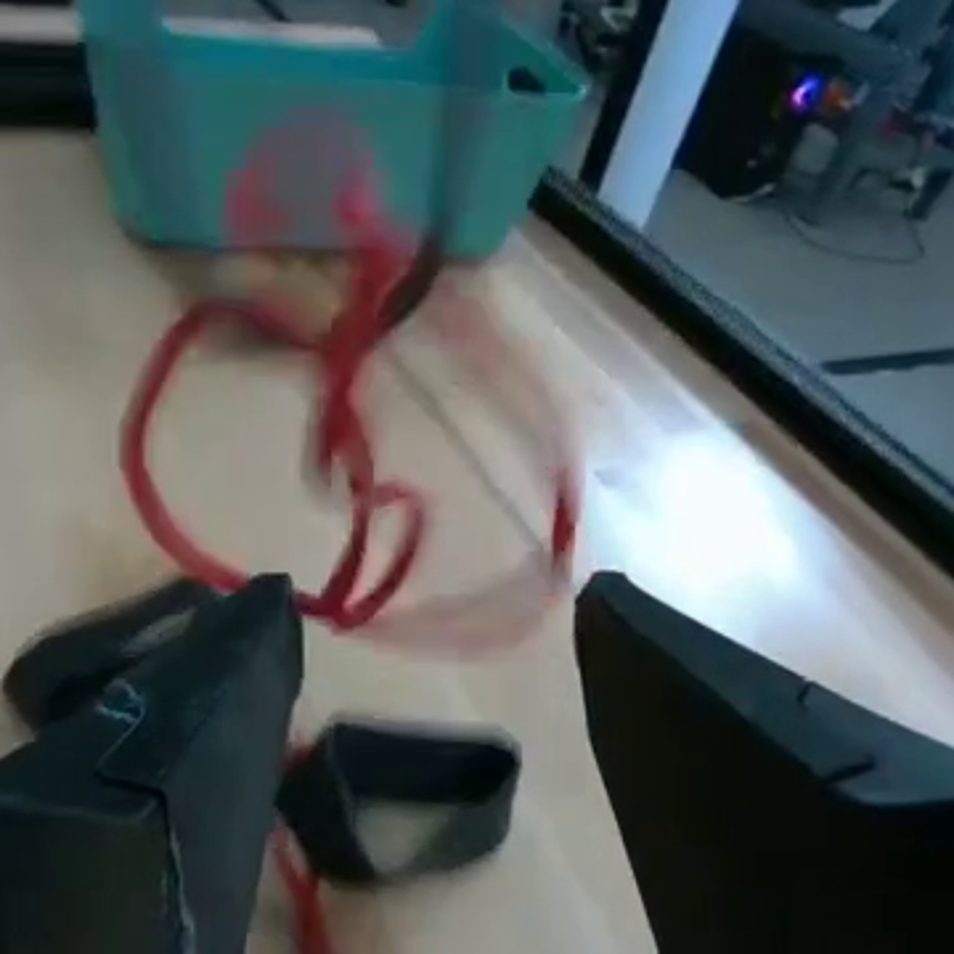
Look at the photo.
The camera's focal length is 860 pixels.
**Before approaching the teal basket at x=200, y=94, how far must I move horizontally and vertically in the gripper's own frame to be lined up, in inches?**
left by 2.8; up by 2.9

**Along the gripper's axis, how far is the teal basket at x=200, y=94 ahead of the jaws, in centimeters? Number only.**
23.0

